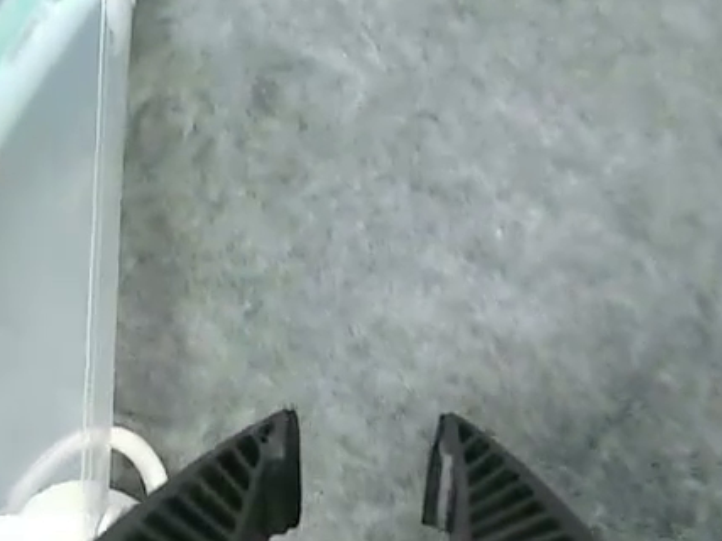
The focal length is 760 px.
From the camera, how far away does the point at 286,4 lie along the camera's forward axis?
0.869 ft

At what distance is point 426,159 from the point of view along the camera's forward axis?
24.7 cm

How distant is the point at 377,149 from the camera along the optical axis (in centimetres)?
24.7

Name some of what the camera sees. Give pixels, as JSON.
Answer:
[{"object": "ring", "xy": [88, 469]}]

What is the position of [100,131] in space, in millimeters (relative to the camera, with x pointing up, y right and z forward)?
(43, -80, 238)

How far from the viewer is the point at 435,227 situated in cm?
23.9

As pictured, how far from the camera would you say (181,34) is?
10.06 inches

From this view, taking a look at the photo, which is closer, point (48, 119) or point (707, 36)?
point (48, 119)

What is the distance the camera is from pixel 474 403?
217 millimetres

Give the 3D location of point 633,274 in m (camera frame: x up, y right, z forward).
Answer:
(-0.001, 0.085, 0.237)

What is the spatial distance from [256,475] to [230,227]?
127 millimetres

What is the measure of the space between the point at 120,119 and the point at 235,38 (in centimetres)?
4.7

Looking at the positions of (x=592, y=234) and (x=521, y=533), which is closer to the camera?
(x=521, y=533)

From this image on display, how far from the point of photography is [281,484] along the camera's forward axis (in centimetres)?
11.9

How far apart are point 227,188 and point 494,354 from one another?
9.5 centimetres

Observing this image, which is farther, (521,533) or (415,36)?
(415,36)

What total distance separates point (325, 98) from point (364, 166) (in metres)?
0.03

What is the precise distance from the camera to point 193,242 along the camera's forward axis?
228mm
